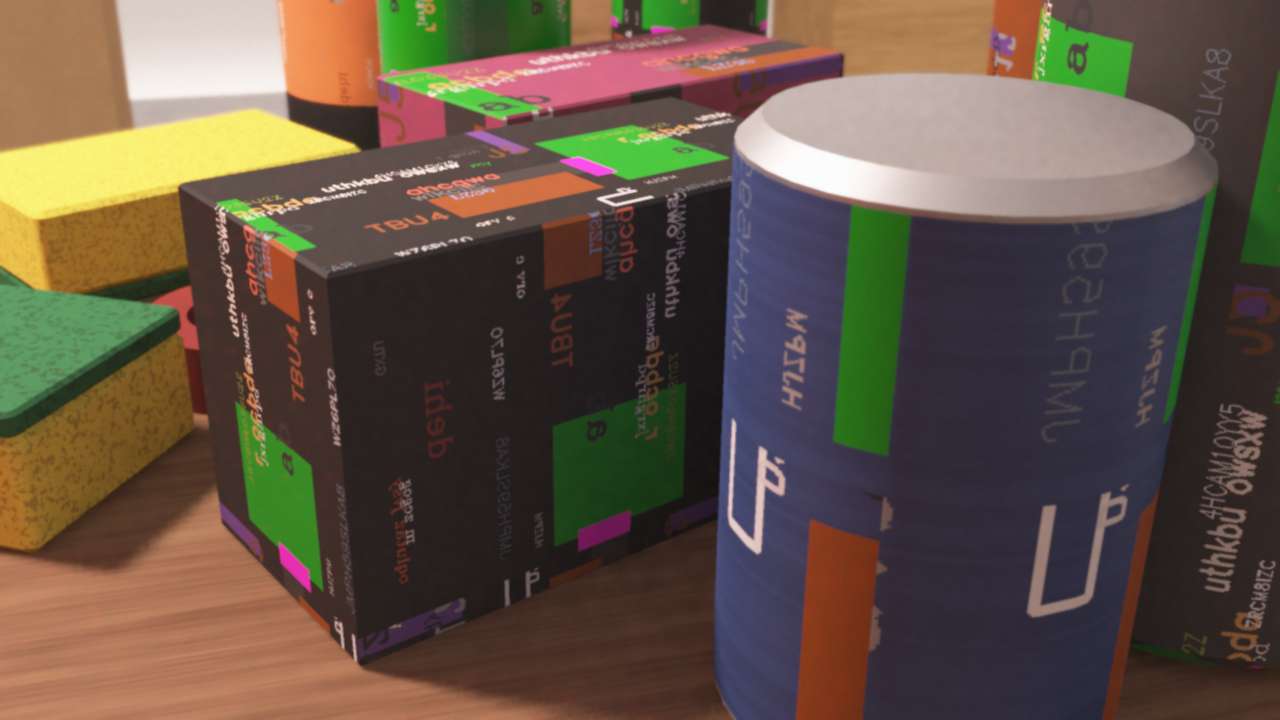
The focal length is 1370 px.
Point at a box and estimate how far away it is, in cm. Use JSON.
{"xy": [466, 360], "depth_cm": 25.4}
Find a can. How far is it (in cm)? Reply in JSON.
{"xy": [947, 394], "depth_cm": 19.4}
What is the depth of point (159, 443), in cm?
33.7
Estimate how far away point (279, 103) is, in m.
4.575
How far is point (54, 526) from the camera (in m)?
0.302
